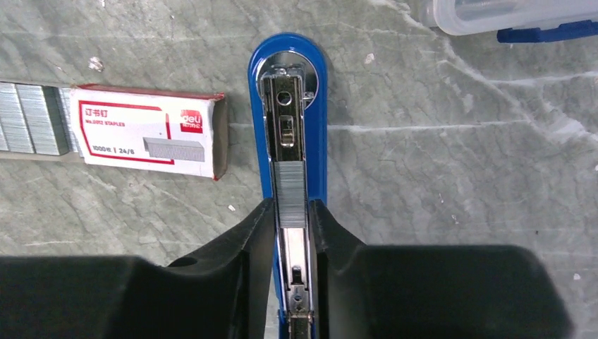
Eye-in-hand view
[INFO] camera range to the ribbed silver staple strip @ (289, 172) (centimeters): 13.2
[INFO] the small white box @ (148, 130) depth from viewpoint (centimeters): 13.7
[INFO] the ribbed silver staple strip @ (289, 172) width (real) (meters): 0.013
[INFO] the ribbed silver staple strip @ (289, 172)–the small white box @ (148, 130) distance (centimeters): 6.7
